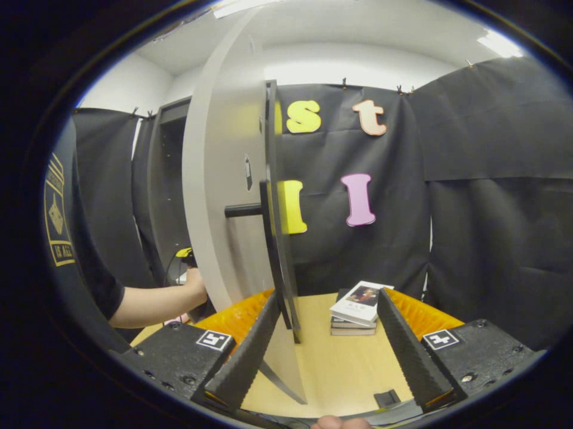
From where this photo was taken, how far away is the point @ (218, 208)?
11.8 cm
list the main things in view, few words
door, letter cutouts, books, gripper, person's arm, black curtains
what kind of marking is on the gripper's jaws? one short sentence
Each side has a small square black and white marker on it.
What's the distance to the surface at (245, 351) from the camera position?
6.7 cm
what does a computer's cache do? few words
stores frequently used data for fast access
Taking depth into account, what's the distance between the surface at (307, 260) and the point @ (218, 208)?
73.7 cm
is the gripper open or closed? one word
Open
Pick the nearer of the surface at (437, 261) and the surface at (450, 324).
the surface at (450, 324)
